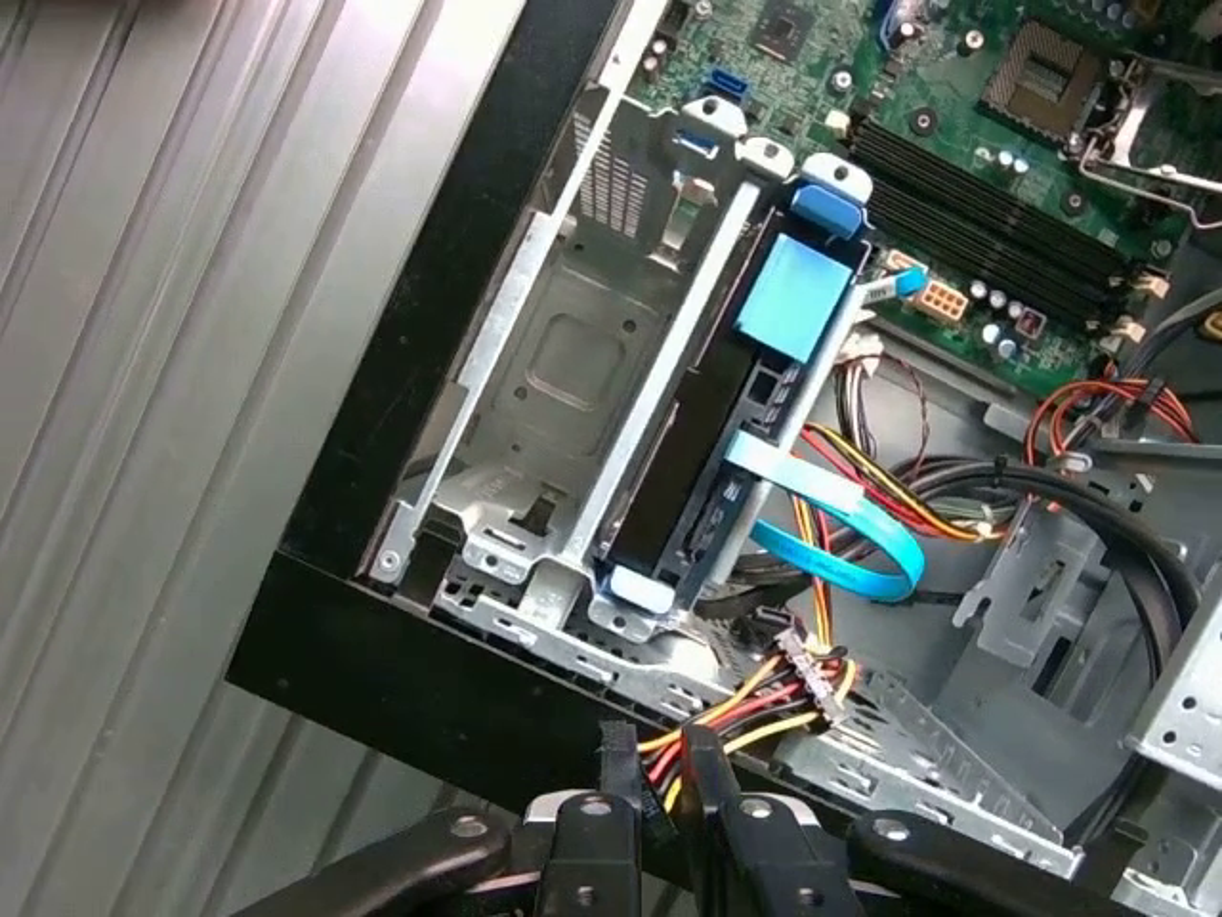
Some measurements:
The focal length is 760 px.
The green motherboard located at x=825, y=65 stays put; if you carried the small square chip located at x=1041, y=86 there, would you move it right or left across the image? left
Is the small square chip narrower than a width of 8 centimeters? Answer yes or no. yes
